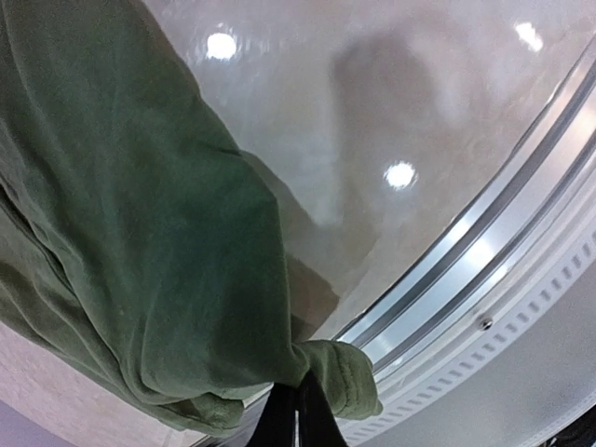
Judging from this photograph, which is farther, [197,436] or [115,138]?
[197,436]

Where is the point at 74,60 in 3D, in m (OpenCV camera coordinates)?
(-0.098, -0.070, 0.105)

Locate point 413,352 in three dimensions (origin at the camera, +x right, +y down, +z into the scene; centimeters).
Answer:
(7.8, 8.9, 18.8)

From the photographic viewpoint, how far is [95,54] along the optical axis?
0.104 metres

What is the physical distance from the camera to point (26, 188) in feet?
0.403

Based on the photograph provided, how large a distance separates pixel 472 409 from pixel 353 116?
0.300 meters

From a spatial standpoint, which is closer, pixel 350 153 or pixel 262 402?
pixel 350 153

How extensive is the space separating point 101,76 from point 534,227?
230mm

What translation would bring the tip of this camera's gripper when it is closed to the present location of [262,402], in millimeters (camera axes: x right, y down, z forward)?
(-26, 88, 120)

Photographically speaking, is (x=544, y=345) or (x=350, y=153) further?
(x=544, y=345)

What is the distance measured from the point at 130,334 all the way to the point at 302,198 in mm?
128

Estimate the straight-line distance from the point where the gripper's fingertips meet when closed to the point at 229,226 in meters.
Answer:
0.072

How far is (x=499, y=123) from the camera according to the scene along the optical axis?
11.9 cm

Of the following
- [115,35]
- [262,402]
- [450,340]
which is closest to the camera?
[115,35]

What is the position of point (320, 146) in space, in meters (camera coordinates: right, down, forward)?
(0.010, -0.029, 0.126)

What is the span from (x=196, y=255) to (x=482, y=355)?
0.213 m

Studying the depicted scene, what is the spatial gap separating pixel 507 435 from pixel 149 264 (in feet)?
1.594

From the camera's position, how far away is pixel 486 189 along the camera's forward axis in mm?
134

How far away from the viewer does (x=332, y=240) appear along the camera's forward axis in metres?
0.147

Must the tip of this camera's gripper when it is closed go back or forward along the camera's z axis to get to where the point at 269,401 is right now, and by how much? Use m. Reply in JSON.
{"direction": "back", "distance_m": 0.020}

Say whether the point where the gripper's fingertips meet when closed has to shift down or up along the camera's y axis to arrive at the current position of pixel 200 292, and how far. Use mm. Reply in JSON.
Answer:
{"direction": "up", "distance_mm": 19}

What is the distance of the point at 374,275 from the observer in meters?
0.157

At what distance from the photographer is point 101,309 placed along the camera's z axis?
0.505 ft

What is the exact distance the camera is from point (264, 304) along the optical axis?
0.398ft

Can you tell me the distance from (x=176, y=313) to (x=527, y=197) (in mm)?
188

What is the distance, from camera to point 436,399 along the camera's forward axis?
22.2 cm

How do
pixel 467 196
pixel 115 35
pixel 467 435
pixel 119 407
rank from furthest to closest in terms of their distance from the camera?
pixel 467 435 > pixel 119 407 > pixel 467 196 > pixel 115 35
